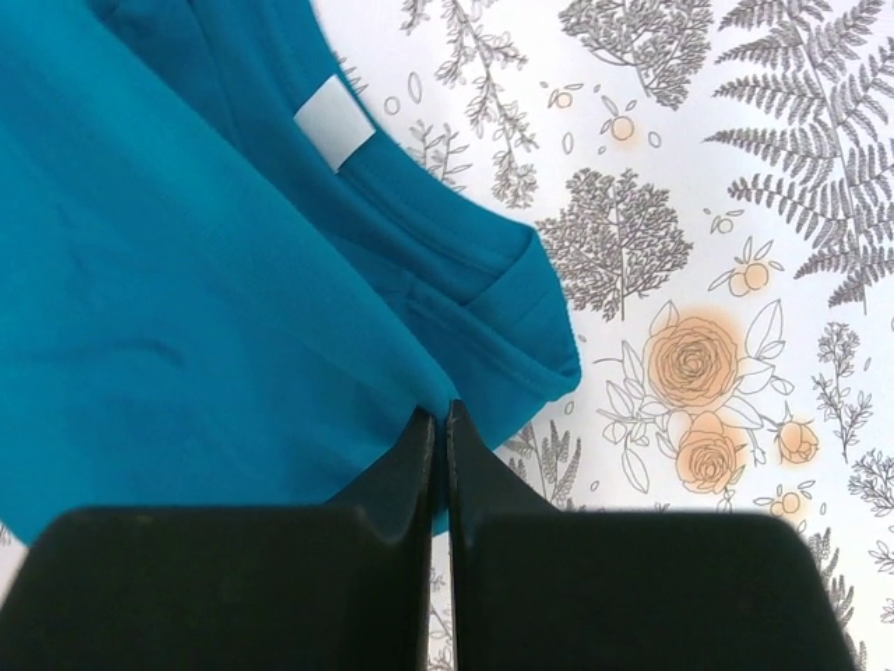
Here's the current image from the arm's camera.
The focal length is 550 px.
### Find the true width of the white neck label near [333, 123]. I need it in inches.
0.9 inches

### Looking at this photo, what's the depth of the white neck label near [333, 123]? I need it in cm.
20.3 centimeters

